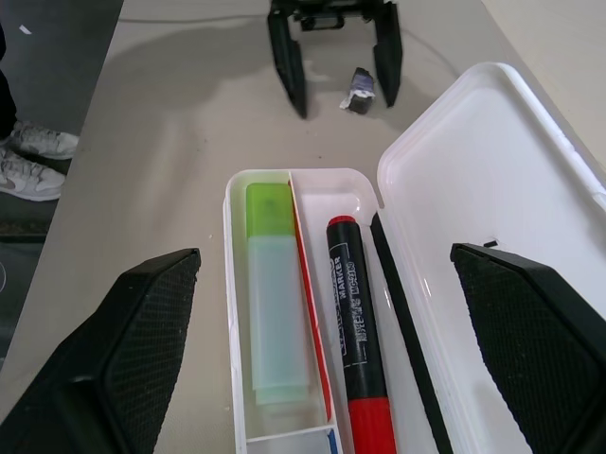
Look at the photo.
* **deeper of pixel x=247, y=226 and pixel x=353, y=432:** Pixel x=247, y=226.
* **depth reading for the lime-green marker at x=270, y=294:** 19 cm.
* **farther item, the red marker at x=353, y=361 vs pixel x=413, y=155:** Pixel x=413, y=155.
